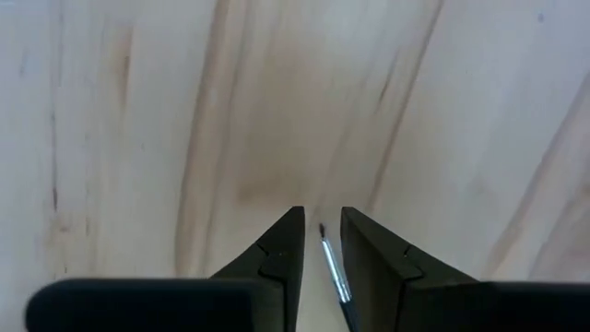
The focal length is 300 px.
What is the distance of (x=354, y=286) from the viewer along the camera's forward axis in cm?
8.9

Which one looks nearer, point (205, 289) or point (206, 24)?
point (205, 289)

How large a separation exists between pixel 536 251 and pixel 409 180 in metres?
0.067

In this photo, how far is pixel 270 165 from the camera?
11.2cm

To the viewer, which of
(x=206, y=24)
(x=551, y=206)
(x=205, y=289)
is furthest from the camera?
(x=551, y=206)

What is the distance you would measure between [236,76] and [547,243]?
0.145 m

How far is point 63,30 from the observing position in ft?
0.319

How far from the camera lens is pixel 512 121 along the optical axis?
0.113 meters

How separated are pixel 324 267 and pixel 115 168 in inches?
3.52

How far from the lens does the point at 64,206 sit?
0.112 metres

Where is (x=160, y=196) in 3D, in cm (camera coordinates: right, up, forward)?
(-5.1, -1.1, 11.3)

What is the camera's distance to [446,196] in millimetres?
119

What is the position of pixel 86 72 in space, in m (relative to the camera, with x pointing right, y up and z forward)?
(-0.071, 0.033, 0.101)

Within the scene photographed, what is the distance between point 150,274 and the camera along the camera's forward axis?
0.121 metres

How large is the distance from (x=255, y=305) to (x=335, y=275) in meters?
0.096

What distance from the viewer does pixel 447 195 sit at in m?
0.119

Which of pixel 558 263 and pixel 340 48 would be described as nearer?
pixel 340 48

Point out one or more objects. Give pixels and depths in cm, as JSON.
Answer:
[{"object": "thin dark brush", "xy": [334, 271], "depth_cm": 12.5}]
